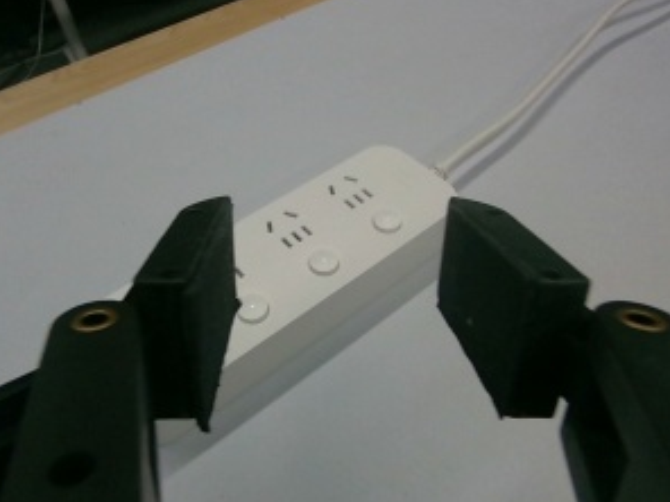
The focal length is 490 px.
[request] So how far is the point at (530, 19) from the white power strip seen at (336, 229)? [centimeters]
[reply] 34.4 cm
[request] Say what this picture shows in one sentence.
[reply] A white power strip with round buttons lies on a pale surface, seen between the two dark fingers of a gripper.
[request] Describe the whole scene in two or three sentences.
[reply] A white power strip with slotted sockets and round white buttons rests diagonally on a pale, flat surface, with its white cable running off toward the upper right. Two dark gripper fingers reach in from the left and right, the left one hiding part of the strip. A light wooden edge crosses the upper left corner, with a dark area beyond it.
[request] From where this photo was taken, how far away is the point at (637, 274)? [centimeters]
[reply] 27.7 cm
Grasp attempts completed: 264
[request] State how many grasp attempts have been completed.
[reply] 264 grasp attempts
